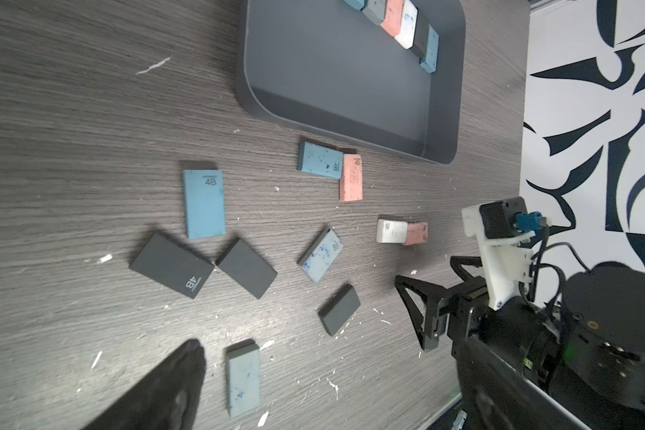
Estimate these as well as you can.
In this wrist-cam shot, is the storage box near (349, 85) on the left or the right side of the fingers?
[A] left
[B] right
B

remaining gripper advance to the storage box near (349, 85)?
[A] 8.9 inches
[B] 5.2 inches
A

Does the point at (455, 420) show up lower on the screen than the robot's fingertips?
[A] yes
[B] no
A

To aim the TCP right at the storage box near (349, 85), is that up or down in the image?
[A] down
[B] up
B

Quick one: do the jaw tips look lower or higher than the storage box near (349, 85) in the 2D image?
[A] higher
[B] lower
B

